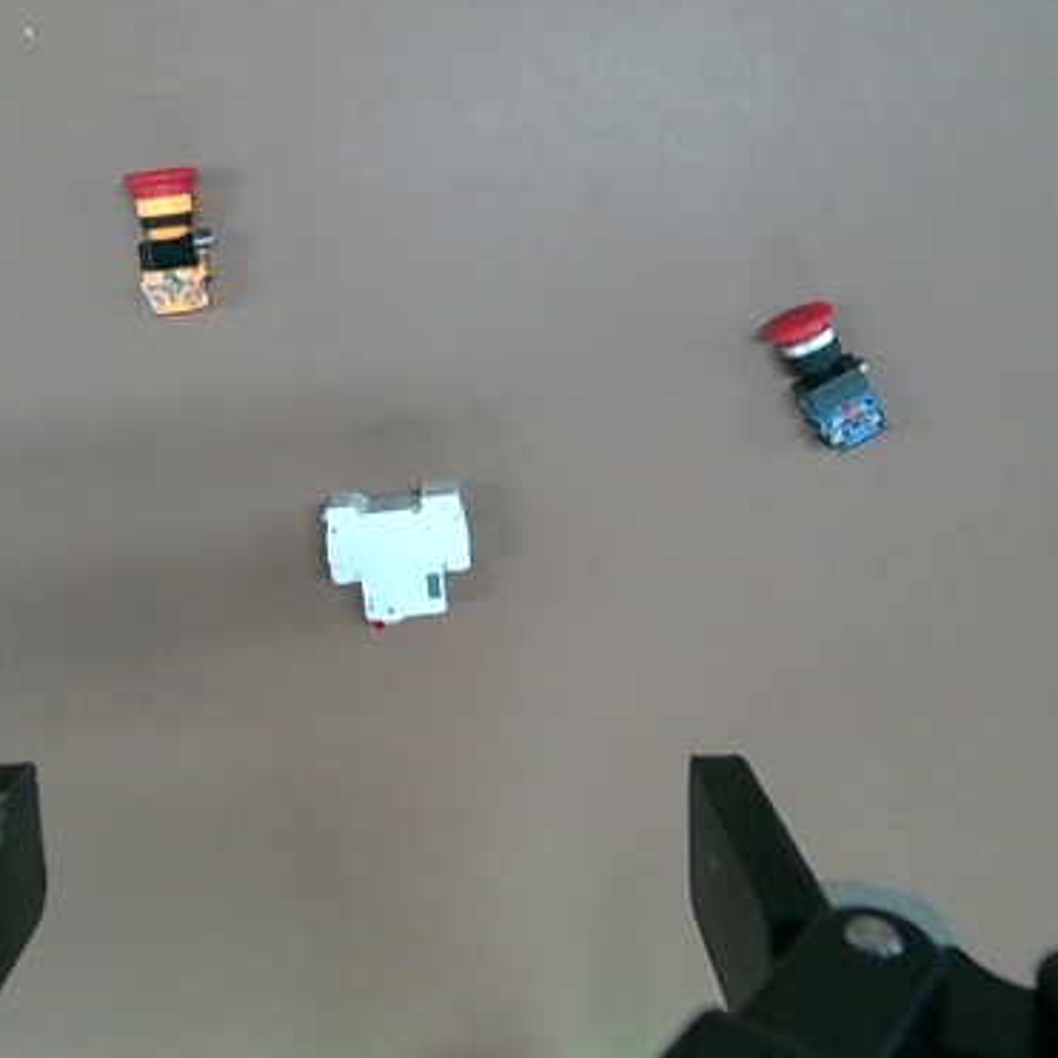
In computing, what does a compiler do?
A compiler translates source code written by a programmer into a lower-level form, such as machine code.

Measure the width of the white block at (406, 548) from the image. Measure in cm.
8.1

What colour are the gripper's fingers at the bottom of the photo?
Black

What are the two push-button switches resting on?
They are resting on a plain, flat grey-brown surface.

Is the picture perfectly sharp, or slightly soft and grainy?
Slightly soft and grainy

